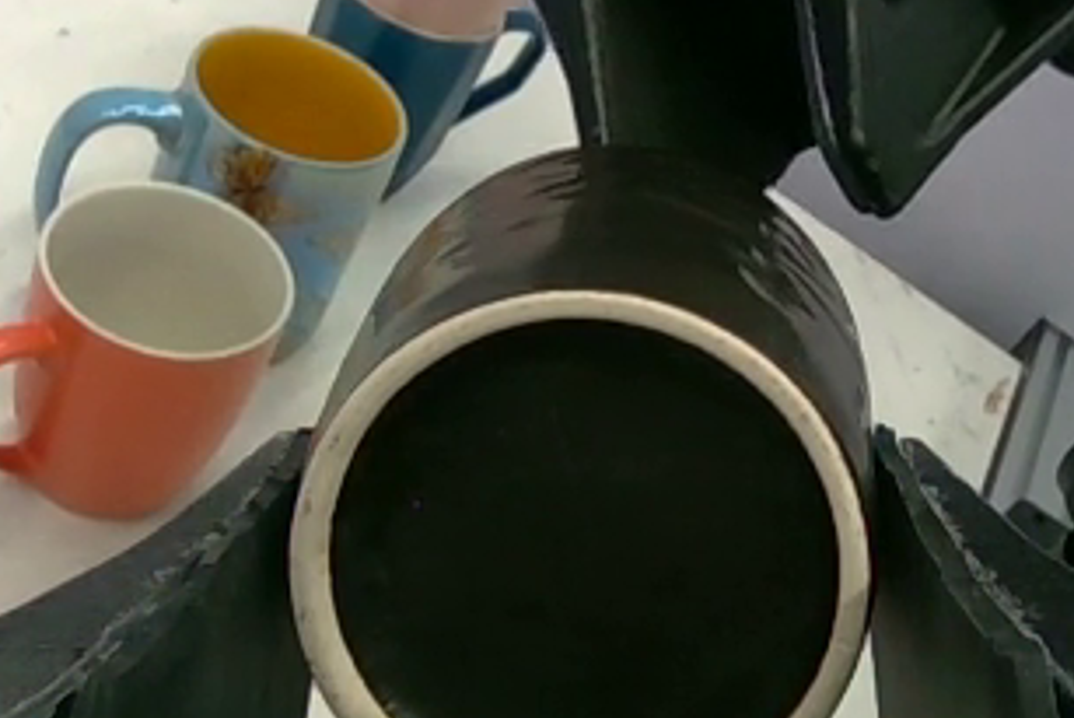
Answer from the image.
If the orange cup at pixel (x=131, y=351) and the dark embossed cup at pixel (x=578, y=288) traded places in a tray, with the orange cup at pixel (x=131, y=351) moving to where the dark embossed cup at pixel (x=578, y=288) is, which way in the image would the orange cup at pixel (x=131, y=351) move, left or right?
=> right
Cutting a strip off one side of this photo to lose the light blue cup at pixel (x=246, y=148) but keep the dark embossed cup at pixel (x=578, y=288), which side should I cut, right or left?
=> left
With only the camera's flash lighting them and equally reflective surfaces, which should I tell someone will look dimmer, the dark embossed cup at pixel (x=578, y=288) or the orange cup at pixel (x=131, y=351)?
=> the orange cup
